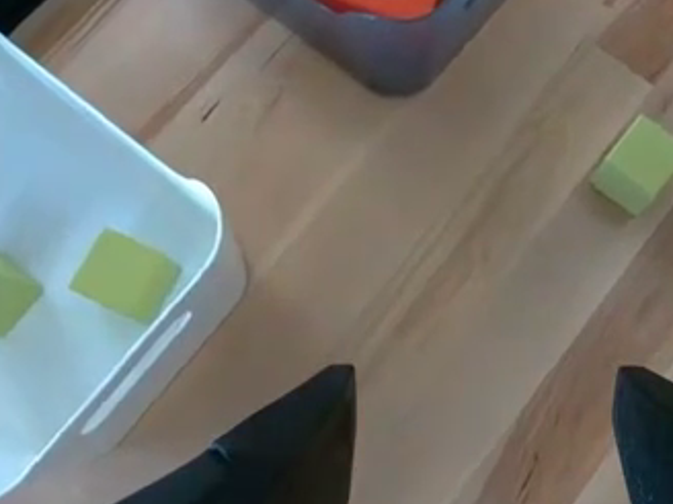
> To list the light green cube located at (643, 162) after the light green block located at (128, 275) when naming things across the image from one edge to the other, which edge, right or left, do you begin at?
left
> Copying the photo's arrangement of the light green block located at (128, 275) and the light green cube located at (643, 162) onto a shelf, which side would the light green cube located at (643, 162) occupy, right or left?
right
